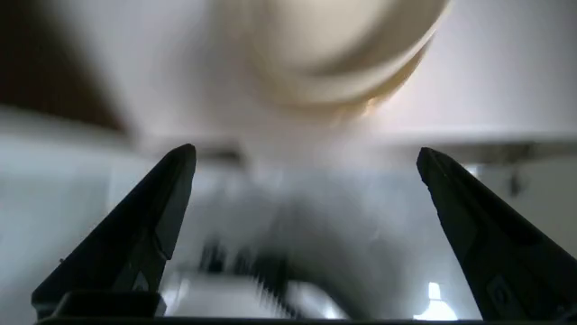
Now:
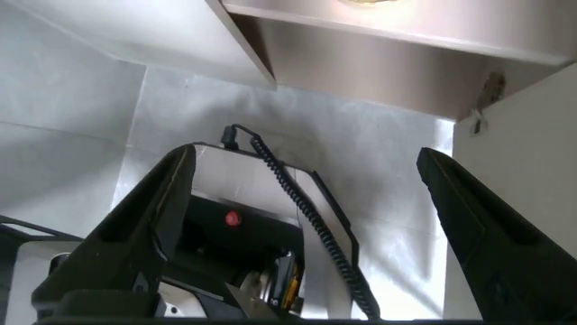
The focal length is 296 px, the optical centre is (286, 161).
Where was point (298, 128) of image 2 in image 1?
[291, 205]
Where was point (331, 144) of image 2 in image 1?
[333, 216]
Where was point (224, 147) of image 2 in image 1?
[207, 271]
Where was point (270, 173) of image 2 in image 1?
[266, 302]
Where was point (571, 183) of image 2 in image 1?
out of view
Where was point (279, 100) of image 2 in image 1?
[262, 177]
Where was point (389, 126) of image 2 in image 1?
[393, 181]
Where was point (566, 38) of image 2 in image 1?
out of view
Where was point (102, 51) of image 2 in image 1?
[50, 175]
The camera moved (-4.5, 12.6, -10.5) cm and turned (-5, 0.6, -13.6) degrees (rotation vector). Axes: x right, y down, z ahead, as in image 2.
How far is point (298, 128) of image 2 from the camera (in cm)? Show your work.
Match in image 1: (291, 205)
Lens distortion: small
With the camera's turn undone = (291, 205) rotated by (5, -0.6, 13.6) degrees = (281, 179)
Shift in y = 179 − 128 = 51 px
Pixels from centre = 179 − 161 = 18 px
Depth = (focal length × move down − pixels from centre × move ahead) ÷ shift = (296 × 12.6 − 18 × (-10.5)) ÷ 51 = (3729.6 − (-189)) ÷ 51 = 3918.6 ÷ 51 = 76.8 cm
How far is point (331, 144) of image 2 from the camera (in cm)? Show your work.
Match in image 1: (333, 216)
Lens distortion: small
With the camera's turn undone = (333, 216) rotated by (5, -0.6, 13.6) degrees = (318, 199)
Shift in y = 199 − 144 = 55 px
Pixels from centre = 199 − 161 = 38 px
Depth = (focal length × move down − pixels from centre × move ahead) ÷ shift = (296 × 12.6 − 38 × (-10.5)) ÷ 55 = (3729.6 − (-399)) ÷ 55 = 4128.6 ÷ 55 = 75.1 cm
